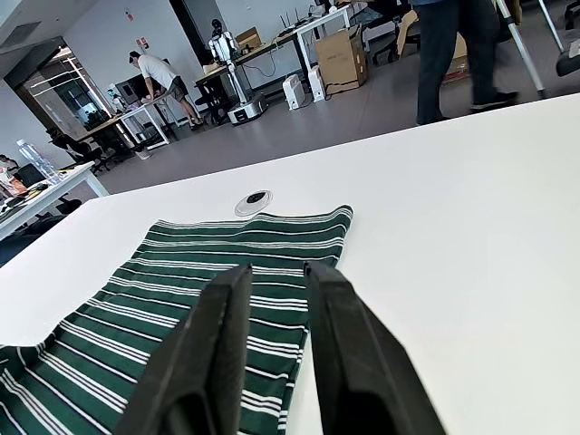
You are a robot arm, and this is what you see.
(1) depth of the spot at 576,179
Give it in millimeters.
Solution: Depth: 230 mm.
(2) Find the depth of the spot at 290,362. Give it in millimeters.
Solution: The depth is 200 mm.
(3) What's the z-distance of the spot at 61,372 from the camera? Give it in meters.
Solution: Estimated at 0.281 m.
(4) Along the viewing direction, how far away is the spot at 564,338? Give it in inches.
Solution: About 6.0 in from the camera.
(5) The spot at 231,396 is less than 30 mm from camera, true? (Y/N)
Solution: N
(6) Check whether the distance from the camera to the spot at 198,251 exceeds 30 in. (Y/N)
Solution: N
